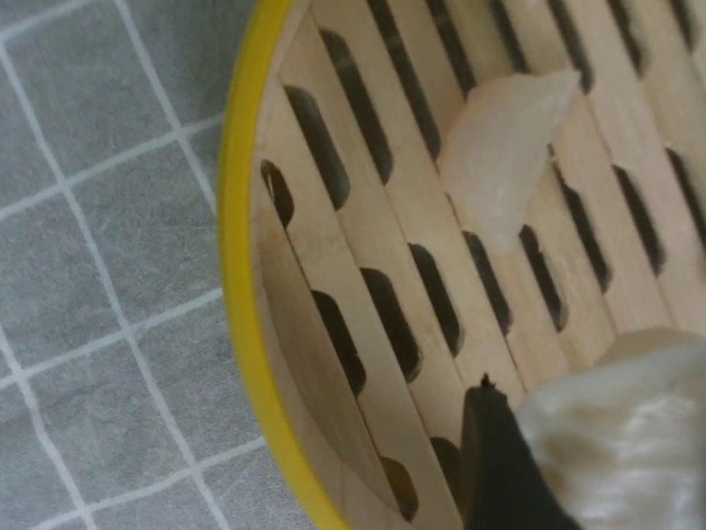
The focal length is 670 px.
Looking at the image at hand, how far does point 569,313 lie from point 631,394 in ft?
0.209

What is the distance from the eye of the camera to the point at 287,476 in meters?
0.140

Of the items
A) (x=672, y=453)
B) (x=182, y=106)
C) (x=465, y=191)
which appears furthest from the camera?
(x=182, y=106)

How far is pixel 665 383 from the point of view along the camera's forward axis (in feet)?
0.364

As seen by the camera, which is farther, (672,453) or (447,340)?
(447,340)

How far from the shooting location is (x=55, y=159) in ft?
0.637

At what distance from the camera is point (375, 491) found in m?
0.176

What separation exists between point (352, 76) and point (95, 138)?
0.261 feet

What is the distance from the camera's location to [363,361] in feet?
0.569

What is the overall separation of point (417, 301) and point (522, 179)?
0.131 ft

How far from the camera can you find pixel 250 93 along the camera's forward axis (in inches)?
5.56

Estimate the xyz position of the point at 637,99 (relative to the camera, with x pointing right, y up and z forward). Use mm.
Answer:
(71, 41, 171)

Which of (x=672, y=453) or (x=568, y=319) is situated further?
(x=568, y=319)

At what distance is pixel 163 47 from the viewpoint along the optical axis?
0.192 meters

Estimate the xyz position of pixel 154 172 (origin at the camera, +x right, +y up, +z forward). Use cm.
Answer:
(-5.8, 2.7, 19.5)

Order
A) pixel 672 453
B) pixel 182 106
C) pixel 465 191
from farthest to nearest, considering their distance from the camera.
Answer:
1. pixel 182 106
2. pixel 465 191
3. pixel 672 453

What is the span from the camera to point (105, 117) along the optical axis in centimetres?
19.3

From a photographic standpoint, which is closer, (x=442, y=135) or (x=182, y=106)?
(x=442, y=135)

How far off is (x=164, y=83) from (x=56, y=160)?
0.039 meters

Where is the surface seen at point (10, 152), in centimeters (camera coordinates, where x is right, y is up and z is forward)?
(-10.1, 3.3, 19.4)

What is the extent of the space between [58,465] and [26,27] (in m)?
0.131

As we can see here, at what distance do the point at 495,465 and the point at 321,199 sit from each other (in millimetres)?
96

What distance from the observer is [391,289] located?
0.175 meters
